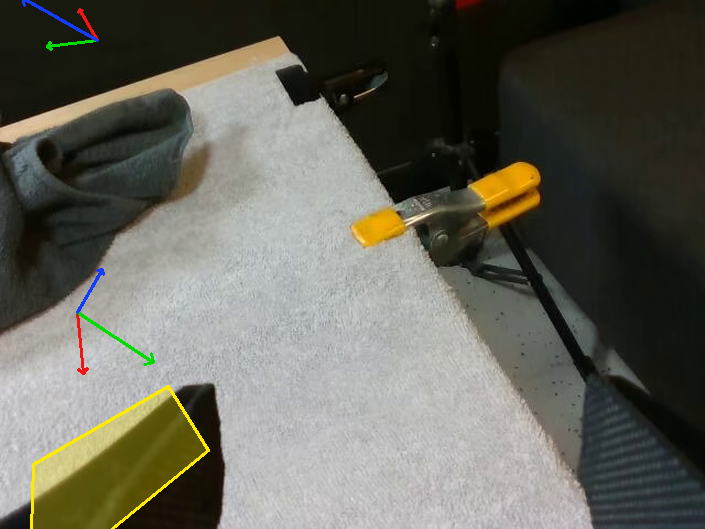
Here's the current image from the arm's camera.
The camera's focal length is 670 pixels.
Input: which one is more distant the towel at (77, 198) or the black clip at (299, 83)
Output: black clip
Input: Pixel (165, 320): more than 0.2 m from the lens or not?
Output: Yep.
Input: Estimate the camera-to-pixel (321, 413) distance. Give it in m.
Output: 0.353
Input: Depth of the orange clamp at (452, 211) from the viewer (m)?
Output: 0.453
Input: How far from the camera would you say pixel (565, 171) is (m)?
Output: 0.773
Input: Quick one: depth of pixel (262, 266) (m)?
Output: 0.432
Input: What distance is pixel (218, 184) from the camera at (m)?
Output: 0.494
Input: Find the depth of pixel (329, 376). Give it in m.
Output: 0.369
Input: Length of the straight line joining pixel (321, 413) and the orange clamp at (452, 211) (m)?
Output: 0.174
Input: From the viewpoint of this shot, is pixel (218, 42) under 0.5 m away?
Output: Nope.
